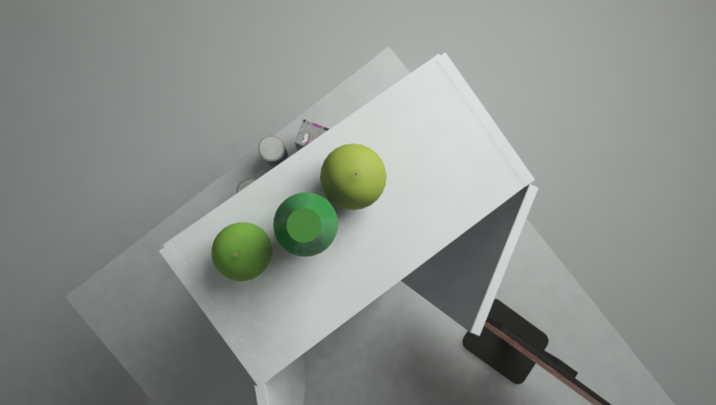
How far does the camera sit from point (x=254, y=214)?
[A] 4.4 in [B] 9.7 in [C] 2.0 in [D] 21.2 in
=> D
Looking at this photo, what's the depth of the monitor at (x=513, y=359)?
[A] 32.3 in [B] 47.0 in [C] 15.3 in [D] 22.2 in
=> B
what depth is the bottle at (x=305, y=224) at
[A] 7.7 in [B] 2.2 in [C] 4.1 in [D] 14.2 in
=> D
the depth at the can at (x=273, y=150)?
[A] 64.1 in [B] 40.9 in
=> B
